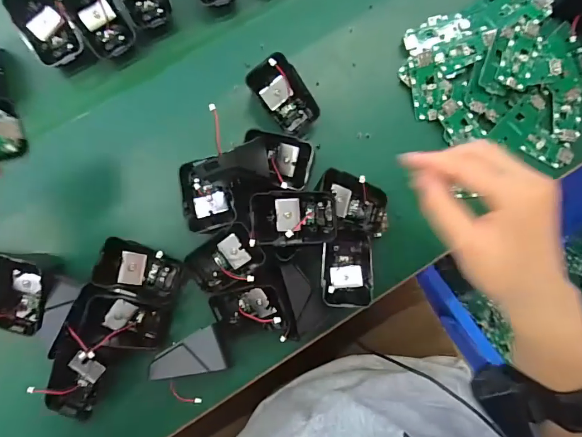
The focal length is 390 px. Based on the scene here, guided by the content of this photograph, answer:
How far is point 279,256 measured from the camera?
1.090 feet

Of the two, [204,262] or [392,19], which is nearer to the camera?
[204,262]

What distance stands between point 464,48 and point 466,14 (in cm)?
4.0

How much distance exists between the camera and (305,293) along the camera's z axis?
1.105 feet

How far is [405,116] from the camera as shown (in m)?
0.393

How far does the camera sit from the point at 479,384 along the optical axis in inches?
12.21

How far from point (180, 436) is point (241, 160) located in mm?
354

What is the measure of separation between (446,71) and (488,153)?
16.5 centimetres

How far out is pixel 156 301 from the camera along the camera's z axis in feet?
1.124

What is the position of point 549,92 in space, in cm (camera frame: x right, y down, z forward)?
(26.3, -12.8, 39.8)

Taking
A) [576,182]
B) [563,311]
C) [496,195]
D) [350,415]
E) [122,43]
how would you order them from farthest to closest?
[576,182], [122,43], [350,415], [563,311], [496,195]

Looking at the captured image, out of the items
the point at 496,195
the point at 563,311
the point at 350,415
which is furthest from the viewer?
the point at 350,415

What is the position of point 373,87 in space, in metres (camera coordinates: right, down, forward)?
(0.083, -0.132, 0.394)

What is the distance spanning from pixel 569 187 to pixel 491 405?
0.663 meters

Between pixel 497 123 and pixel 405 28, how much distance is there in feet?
0.438

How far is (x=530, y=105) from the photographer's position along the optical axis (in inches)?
15.36

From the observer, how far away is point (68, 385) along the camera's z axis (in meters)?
0.337

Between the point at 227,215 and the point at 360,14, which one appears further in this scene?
the point at 360,14

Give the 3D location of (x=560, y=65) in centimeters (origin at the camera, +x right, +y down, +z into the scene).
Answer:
(26.5, -15.0, 38.5)

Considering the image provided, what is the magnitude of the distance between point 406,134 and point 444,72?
0.070 m

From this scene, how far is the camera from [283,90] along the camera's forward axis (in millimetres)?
366

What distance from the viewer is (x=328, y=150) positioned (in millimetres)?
385

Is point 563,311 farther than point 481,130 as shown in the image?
No
